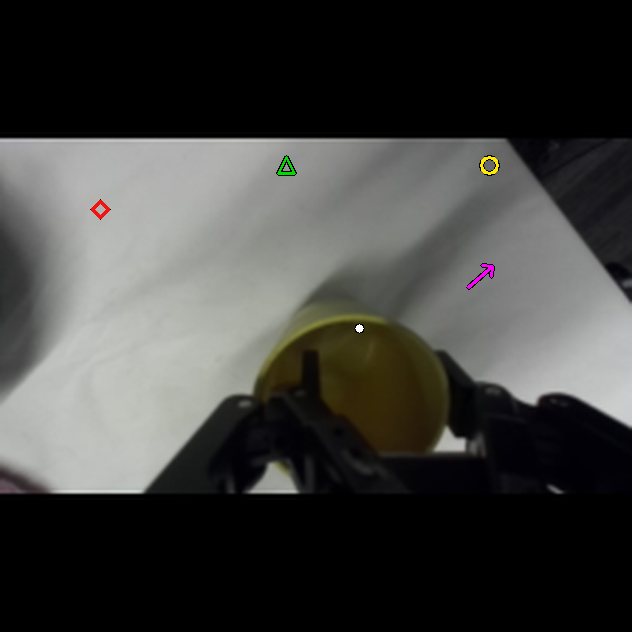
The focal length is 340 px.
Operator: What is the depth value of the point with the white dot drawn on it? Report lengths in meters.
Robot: 0.192
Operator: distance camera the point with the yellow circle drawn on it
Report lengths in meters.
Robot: 0.188
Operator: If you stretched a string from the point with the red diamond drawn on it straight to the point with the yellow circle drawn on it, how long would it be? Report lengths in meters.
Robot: 0.215
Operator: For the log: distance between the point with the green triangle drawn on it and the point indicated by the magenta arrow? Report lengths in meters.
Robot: 0.133
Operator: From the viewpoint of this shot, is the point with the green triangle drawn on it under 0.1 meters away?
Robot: No
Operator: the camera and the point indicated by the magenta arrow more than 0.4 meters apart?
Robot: No
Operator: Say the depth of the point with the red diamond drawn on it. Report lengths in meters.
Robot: 0.186
